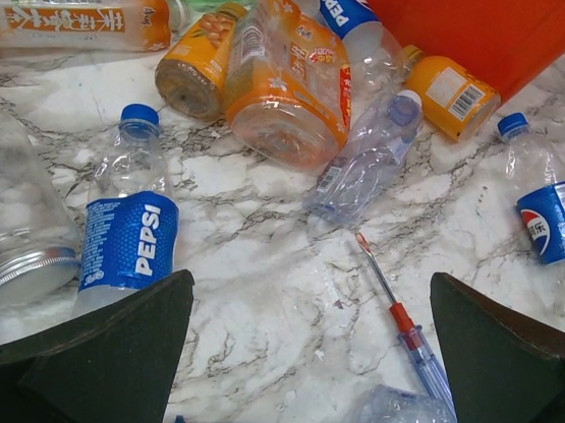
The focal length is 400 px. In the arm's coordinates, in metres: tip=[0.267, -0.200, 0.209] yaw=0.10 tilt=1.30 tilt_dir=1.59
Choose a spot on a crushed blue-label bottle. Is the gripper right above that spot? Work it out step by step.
Crushed blue-label bottle: at (553, 213)
Going straight down, the gripper lands at: (249, 347)
Offset right in the image ≈ 0.294 m
Offset up in the image ≈ 0.139 m
Image right, in the arm's axes = (cos(yaw), sin(yaw)) = (cos(0.10), sin(0.10)) = (0.995, 0.100)
Image up, in the arm's axes = (-sin(yaw), cos(yaw)) = (-0.100, 0.995)
Move = offset right · image right + offset up · image up = 0.294 · (0.995, 0.100) + 0.139 · (-0.100, 0.995) = (0.279, 0.168) m
Goal = tip + move = (0.267, -0.200) + (0.279, 0.168) = (0.546, -0.032) m
Distance to move = √(0.279² + 0.168²) = 0.326 m
Lined up (within 0.02 m)? 0.326 ≥ 0.02, so no
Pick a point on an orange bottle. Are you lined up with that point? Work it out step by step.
Orange bottle: at (458, 101)
Going straight down, the gripper lands at: (249, 347)
Offset right in the image ≈ 0.184 m
Offset up in the image ≈ 0.243 m
Image right, in the arm's axes = (cos(yaw), sin(yaw)) = (cos(0.10), sin(0.10)) = (0.995, 0.100)
Image up, in the arm's axes = (-sin(yaw), cos(yaw)) = (-0.100, 0.995)
Move = offset right · image right + offset up · image up = 0.184 · (0.995, 0.100) + 0.243 · (-0.100, 0.995) = (0.159, 0.260) m
Goal = tip + move = (0.267, -0.200) + (0.159, 0.260) = (0.426, 0.060) m
Distance to move = √(0.159² + 0.260²) = 0.305 m
Lined up (within 0.02 m)? 0.305 ≥ 0.02, so no
